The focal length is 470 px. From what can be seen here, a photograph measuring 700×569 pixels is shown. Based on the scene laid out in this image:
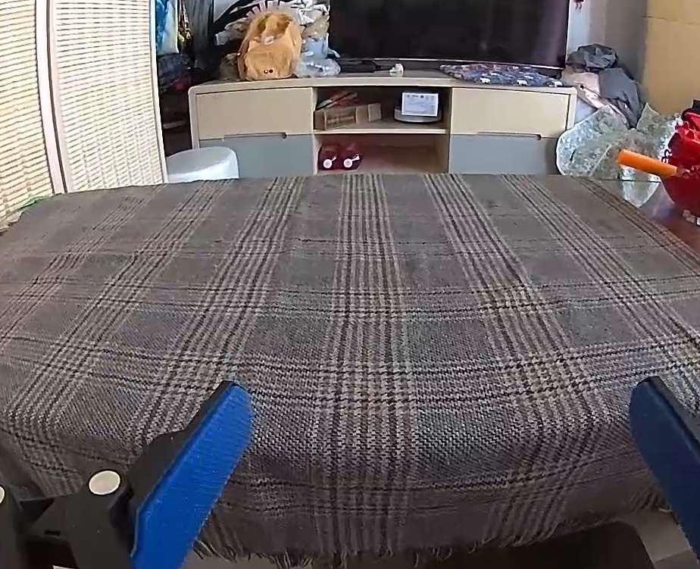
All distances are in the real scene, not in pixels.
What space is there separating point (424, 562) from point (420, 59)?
198.7 centimetres

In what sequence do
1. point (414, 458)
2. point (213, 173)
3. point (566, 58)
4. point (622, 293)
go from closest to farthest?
point (414, 458) → point (622, 293) → point (213, 173) → point (566, 58)

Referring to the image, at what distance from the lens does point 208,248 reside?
1.659ft

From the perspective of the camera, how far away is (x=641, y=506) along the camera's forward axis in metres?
0.313

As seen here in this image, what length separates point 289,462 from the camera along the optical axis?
262 mm

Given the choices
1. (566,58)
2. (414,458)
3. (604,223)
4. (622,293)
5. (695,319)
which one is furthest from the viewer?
(566,58)

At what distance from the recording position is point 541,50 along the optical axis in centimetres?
180.4

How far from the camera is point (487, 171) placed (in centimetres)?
170.1

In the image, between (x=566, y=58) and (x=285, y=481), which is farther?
(x=566, y=58)

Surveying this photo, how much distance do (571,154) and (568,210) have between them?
1.259 metres

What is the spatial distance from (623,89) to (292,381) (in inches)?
78.99

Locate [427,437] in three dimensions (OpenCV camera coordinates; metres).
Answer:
(0.043, 0.090, 0.261)

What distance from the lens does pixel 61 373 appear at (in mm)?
318

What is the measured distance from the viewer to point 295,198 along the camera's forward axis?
638mm

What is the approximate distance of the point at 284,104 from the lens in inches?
64.05

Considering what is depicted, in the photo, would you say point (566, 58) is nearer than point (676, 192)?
No

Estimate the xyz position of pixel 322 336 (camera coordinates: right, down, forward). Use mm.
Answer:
(-22, 40, 356)

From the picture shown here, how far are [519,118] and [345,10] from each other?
907 mm

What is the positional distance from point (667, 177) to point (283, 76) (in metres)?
1.410

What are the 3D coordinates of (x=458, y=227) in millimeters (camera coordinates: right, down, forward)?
(125, -66, 528)

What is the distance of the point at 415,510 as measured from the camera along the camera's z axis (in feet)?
0.936

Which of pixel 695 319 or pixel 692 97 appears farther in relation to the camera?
pixel 692 97

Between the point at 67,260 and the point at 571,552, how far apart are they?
0.624m
